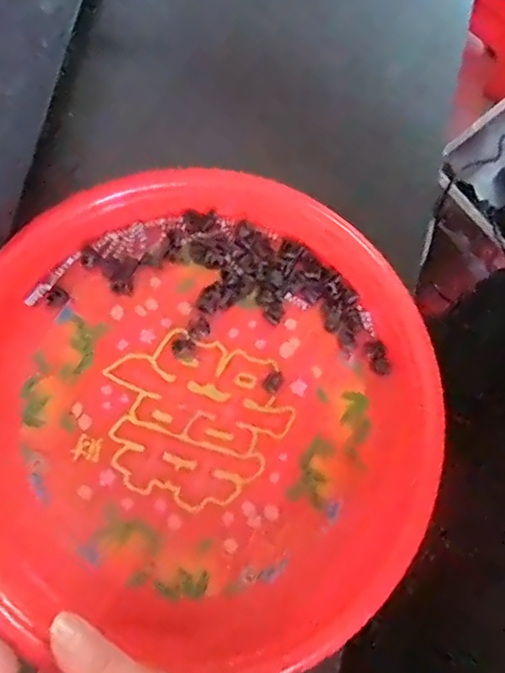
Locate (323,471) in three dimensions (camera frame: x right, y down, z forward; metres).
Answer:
(0.035, 0.066, 0.344)

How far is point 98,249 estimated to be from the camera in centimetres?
36.0

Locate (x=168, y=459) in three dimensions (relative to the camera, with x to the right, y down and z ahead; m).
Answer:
(-0.042, 0.061, 0.347)

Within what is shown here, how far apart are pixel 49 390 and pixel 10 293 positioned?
0.055 m

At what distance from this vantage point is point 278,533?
0.340m

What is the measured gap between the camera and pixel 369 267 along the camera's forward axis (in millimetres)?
339

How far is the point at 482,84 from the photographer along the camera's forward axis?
1109mm

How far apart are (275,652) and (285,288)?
0.559 ft

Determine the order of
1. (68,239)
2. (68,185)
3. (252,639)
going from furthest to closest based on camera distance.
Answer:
(68,185), (68,239), (252,639)

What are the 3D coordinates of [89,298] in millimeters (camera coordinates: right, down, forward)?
(-86, -20, 360)

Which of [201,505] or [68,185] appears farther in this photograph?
[68,185]

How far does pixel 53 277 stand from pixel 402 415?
0.195 metres

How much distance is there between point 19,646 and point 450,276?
652mm

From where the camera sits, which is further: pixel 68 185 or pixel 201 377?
pixel 68 185

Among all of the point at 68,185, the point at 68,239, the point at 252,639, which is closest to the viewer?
the point at 252,639

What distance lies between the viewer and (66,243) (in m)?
0.358

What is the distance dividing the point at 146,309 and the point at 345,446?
12.5 cm

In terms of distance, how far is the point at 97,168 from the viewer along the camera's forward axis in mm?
739

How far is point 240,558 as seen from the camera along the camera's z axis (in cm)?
34.0

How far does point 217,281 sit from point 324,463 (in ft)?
0.355

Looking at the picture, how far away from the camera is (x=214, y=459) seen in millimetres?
347

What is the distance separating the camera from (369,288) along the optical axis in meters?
0.345
